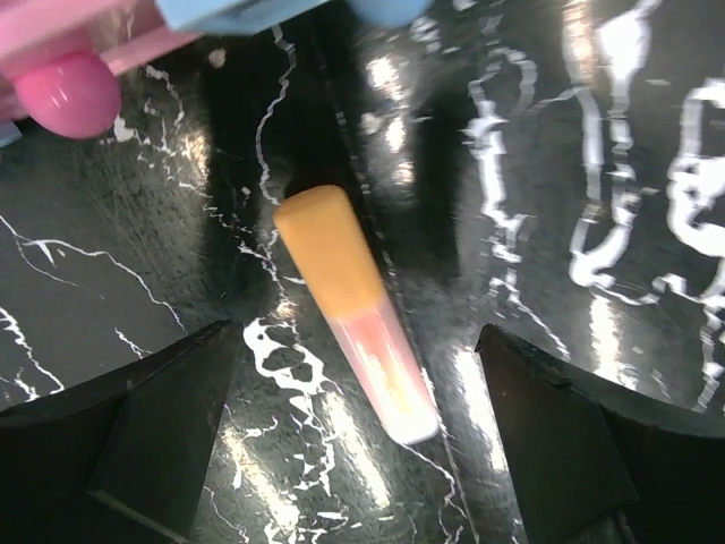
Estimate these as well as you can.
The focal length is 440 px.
Moving straight along its axis, the tool tip reaches the level of the orange stubby marker located at (354,313) after 6 millimeters.
